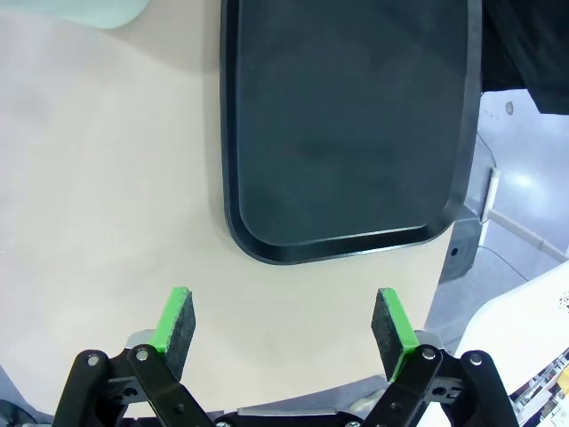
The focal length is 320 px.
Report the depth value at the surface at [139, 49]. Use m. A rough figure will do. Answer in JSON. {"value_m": 0.20}
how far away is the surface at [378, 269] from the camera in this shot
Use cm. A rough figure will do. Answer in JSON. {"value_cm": 35}
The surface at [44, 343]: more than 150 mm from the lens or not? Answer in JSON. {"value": true}
